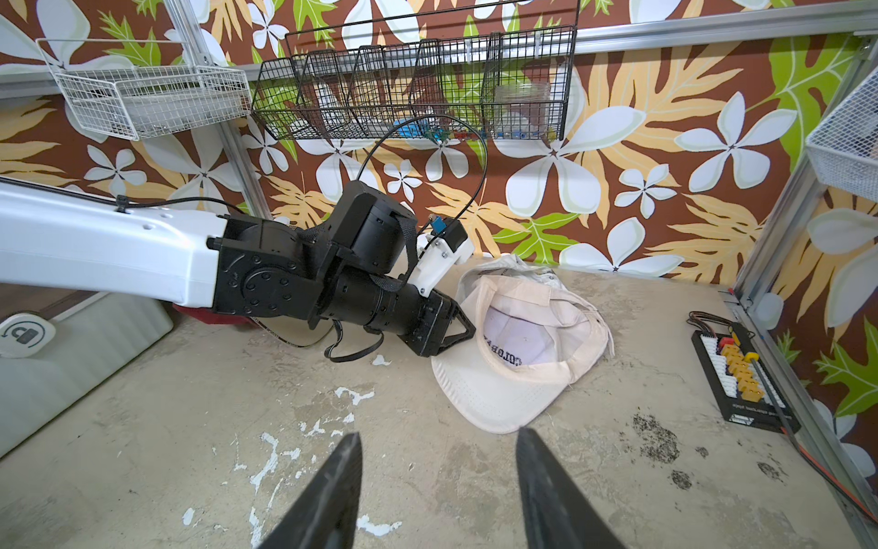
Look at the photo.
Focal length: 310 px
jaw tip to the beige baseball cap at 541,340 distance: 42.3 centimetres
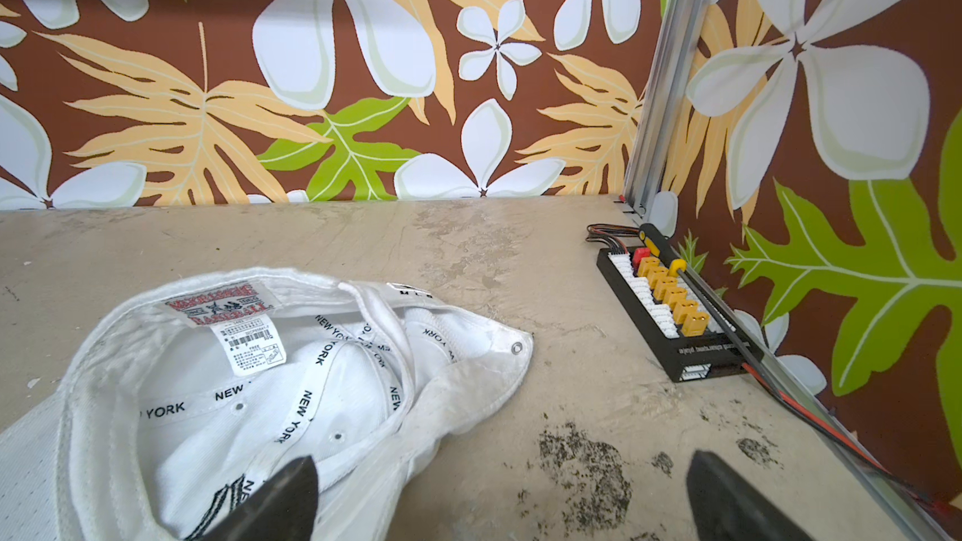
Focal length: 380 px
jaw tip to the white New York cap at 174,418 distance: 21.9 centimetres
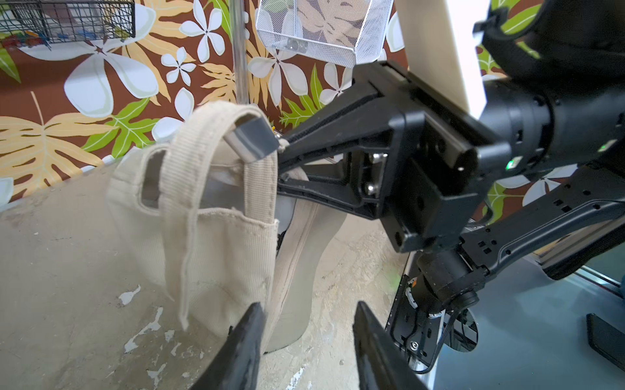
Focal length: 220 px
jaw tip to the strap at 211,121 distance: 8.7 centimetres
